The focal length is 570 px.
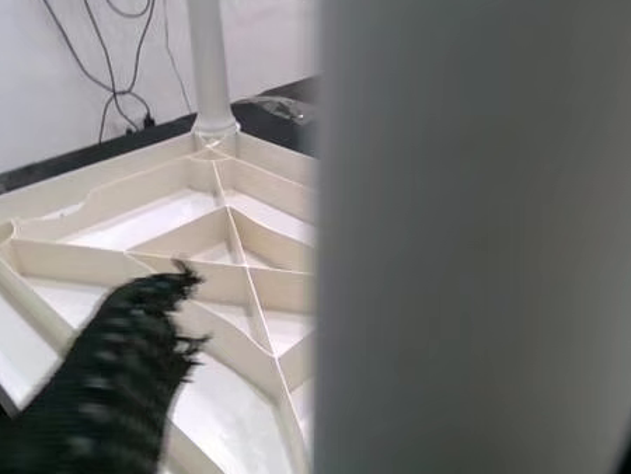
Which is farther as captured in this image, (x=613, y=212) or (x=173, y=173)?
(x=173, y=173)

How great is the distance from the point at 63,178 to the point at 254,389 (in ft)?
0.911

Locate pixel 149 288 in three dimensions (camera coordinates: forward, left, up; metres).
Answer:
(0.089, 0.027, -0.008)

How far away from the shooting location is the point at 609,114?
49mm

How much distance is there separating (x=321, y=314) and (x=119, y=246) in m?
0.409

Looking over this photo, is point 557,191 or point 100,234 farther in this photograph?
point 100,234

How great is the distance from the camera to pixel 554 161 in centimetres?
5.0

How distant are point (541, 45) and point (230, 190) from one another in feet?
1.610

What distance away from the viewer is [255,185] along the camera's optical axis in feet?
1.711

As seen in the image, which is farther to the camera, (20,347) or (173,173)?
(173,173)

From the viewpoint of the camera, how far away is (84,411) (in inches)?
2.43

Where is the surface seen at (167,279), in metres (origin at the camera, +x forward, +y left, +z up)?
(0.096, 0.025, -0.007)

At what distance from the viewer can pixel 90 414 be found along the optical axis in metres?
0.062

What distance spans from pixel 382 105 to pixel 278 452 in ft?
0.806

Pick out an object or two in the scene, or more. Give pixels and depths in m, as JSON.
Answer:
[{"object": "leg", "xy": [491, 272], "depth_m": 0.054}]

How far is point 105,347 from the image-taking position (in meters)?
0.072

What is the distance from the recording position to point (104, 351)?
71mm

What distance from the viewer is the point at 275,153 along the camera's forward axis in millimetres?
537
